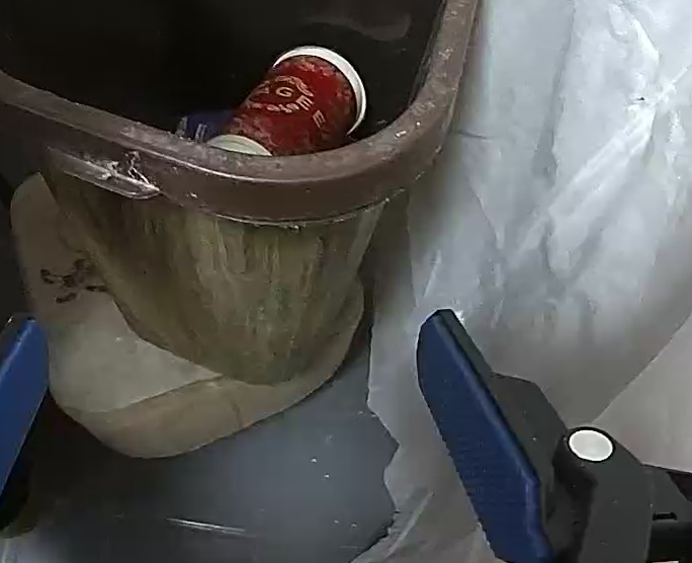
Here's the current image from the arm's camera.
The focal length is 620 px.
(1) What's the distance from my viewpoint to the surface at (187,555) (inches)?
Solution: Roughly 24.2 in from the viewpoint.
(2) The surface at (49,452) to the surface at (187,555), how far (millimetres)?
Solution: approx 193 mm
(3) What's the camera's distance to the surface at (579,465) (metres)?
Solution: Approximately 0.078 m.
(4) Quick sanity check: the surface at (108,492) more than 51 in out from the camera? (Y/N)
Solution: N
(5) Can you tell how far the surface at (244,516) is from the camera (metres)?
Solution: 0.639 m, roughly.
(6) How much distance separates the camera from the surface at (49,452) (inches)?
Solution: The surface at (49,452) sits about 24.7 in away.
